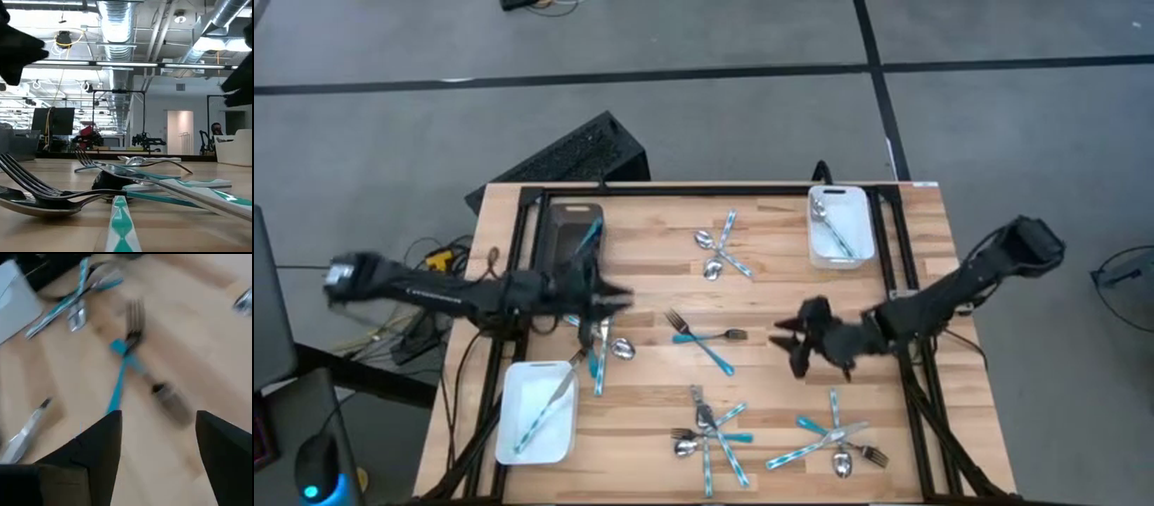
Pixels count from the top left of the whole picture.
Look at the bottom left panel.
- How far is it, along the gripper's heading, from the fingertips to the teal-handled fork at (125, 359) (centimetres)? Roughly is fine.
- Roughly 20 centimetres ahead of the tips.
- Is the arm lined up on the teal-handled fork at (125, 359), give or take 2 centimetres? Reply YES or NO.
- NO
